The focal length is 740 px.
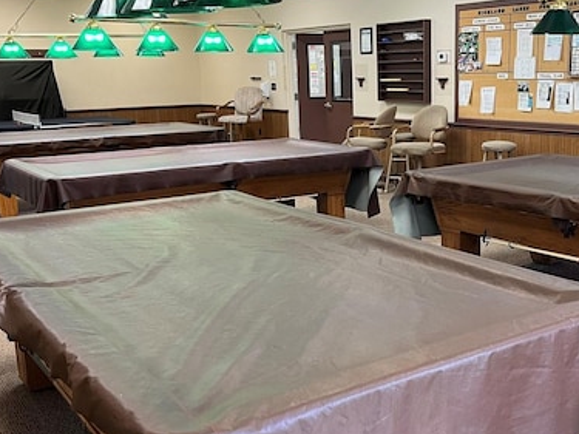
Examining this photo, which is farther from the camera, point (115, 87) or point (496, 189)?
point (115, 87)

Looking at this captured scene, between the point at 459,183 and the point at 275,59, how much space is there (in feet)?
23.6

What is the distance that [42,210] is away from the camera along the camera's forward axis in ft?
15.0

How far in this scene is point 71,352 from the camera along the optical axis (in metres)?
1.79

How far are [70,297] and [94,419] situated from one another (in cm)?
77

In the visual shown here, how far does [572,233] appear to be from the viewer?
12.0 ft

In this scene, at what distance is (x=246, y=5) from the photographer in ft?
10.8

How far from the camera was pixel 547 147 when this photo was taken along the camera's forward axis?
6.98 metres

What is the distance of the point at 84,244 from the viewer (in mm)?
2966

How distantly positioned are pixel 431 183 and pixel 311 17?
6061 millimetres

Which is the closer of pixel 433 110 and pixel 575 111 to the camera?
pixel 575 111

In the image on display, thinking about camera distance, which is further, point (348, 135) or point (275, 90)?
point (275, 90)

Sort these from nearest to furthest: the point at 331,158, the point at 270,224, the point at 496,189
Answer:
the point at 270,224 < the point at 496,189 < the point at 331,158

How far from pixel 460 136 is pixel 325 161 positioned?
3.02 meters

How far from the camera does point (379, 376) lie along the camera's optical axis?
152 centimetres

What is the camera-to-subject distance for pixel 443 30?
7962 millimetres

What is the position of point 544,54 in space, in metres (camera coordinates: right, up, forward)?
(2.40, 1.53, 6.85)

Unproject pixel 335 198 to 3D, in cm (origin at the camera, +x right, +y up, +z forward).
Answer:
(35, 14, 559)

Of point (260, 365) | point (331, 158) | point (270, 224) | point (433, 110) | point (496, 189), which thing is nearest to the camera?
point (260, 365)

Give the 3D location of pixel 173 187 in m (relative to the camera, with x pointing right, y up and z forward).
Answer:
(-0.74, 0.19, 4.89)

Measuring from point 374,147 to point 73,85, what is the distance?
593 cm

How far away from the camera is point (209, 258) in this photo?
8.88ft

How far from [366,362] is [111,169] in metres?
3.76
